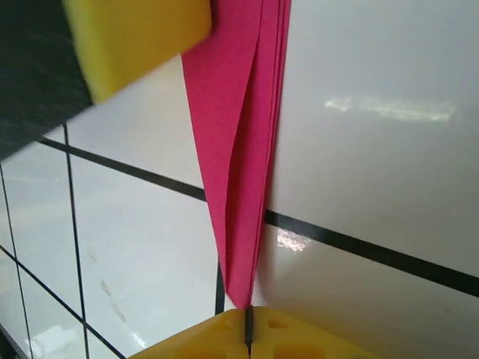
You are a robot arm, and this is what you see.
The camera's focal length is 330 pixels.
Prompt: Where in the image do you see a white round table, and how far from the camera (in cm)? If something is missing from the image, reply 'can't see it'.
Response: can't see it

